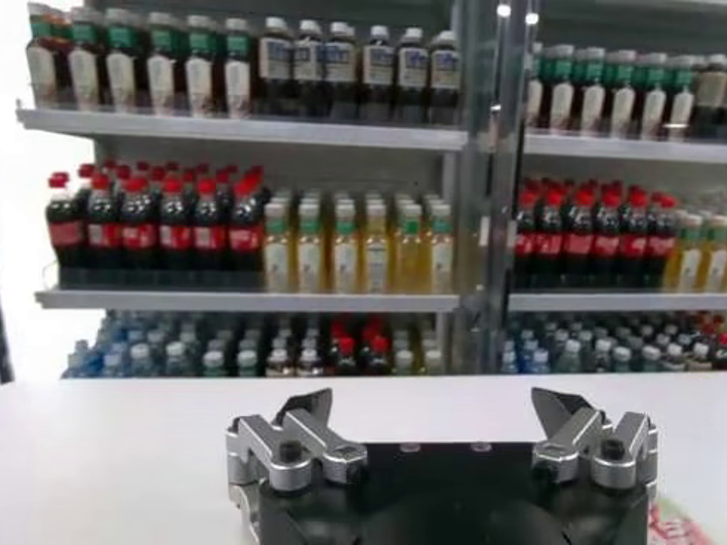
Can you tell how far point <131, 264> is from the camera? 107.1cm
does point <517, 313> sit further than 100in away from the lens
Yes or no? no
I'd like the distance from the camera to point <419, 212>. 107.8cm
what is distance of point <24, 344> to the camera 174.4cm
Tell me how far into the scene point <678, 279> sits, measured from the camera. 112.9cm
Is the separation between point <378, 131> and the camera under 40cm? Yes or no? no
